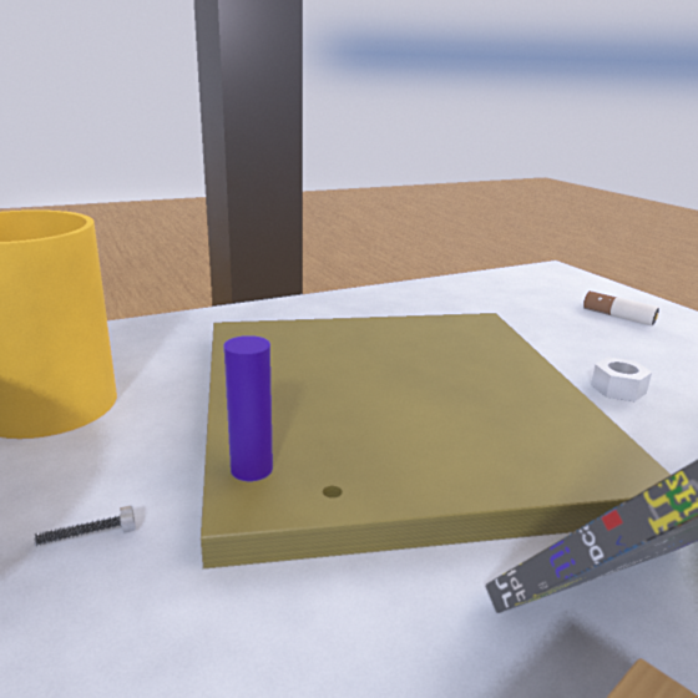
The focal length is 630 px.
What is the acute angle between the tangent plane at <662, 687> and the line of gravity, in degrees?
90 deg

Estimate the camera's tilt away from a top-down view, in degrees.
66 deg

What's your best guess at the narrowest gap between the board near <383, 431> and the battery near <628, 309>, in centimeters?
9 cm

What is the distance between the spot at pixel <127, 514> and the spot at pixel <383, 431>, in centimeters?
11 cm

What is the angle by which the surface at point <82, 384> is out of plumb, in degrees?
0 deg

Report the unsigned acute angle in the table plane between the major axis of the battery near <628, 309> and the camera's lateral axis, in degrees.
41 deg

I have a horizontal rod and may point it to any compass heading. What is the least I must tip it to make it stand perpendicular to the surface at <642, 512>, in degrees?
0 deg

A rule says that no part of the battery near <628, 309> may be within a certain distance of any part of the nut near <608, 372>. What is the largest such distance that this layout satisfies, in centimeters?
10 cm

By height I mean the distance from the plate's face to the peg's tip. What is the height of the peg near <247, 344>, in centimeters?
5 cm

